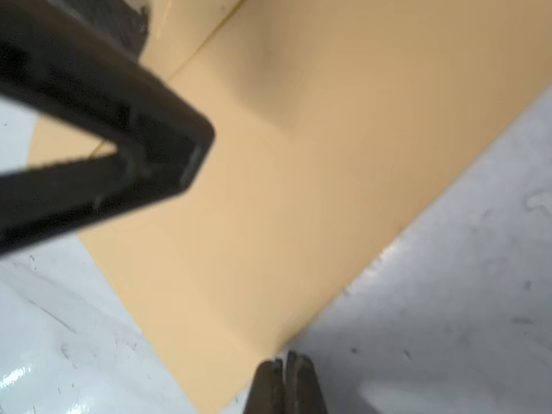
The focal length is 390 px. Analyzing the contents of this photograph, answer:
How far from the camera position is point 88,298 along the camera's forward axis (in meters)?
0.152

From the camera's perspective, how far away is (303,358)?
95mm

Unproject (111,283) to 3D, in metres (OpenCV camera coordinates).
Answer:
(-0.056, 0.023, 0.139)

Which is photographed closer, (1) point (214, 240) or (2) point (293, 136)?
(2) point (293, 136)

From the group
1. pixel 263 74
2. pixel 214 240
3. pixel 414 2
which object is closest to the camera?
pixel 414 2

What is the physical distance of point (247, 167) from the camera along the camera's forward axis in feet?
0.298

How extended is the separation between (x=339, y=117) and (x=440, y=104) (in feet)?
0.061

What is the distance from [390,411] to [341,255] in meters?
0.033

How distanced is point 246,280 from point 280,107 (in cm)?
4.3

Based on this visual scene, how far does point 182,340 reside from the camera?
125 mm

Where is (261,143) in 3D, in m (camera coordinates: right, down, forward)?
(-0.003, -0.013, 0.086)

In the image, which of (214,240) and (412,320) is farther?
(214,240)

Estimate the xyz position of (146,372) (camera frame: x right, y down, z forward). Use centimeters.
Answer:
(-4.4, 5.2, 14.2)

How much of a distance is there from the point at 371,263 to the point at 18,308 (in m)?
0.183

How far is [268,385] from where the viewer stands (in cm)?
8.7

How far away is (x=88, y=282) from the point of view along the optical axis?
0.486 ft

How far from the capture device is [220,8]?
0.081m

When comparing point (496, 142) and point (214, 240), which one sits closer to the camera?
point (496, 142)

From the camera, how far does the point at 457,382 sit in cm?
7.8

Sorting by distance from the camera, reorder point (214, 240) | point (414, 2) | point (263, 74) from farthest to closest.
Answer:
point (214, 240)
point (263, 74)
point (414, 2)

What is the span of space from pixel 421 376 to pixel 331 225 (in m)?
0.033

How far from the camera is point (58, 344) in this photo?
0.179 meters
